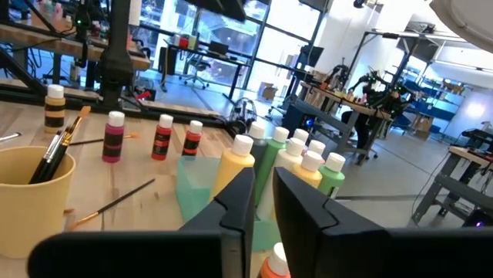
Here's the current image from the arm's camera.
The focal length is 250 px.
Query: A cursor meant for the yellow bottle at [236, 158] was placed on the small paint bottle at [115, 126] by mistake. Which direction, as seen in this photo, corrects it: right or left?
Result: right
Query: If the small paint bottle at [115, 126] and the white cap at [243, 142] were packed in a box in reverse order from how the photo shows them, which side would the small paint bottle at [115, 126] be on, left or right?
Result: right
